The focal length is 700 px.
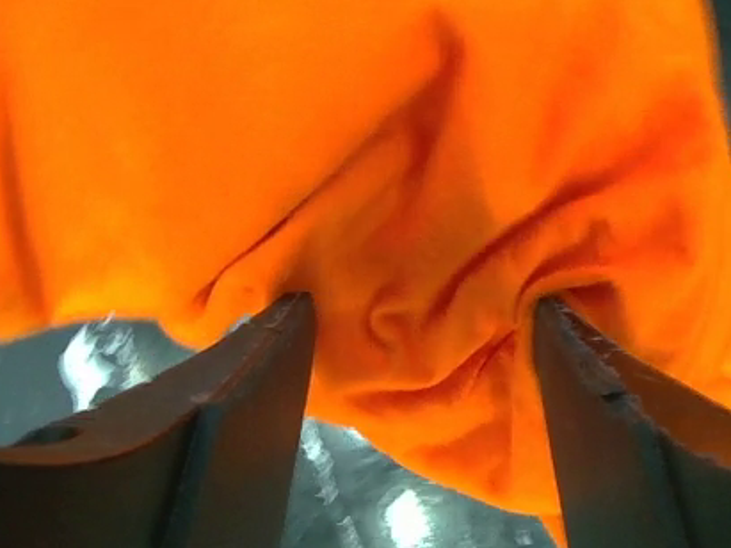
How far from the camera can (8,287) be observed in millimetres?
188

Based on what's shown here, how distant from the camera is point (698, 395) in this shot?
0.297ft

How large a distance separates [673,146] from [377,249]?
6.9cm

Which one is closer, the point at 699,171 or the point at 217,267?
the point at 699,171

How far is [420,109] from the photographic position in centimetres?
15.5

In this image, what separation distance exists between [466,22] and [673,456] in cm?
10.8

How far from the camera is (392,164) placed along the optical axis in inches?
6.25

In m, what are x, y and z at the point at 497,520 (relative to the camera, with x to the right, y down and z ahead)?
(0.036, 0.067, 0.189)

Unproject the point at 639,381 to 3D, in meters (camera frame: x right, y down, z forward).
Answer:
(0.039, 0.015, 0.096)

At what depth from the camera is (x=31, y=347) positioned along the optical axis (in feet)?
0.696

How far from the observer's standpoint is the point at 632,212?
143mm

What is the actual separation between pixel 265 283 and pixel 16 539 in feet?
0.376

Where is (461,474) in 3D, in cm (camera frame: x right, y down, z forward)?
(2.3, 4.7, 16.4)

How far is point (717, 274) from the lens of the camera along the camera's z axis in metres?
0.139

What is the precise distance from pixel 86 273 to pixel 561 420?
124 millimetres

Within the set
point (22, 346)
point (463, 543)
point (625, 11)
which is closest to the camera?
point (625, 11)

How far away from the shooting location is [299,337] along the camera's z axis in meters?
0.131

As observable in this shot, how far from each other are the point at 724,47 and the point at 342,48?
0.092m

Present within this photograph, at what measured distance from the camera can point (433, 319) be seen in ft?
0.522

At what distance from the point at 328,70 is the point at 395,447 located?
0.291 feet

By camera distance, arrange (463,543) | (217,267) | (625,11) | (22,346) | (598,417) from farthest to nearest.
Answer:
(22,346), (463,543), (217,267), (625,11), (598,417)

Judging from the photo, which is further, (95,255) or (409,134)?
(95,255)

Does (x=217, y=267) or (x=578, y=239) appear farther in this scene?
(x=217, y=267)
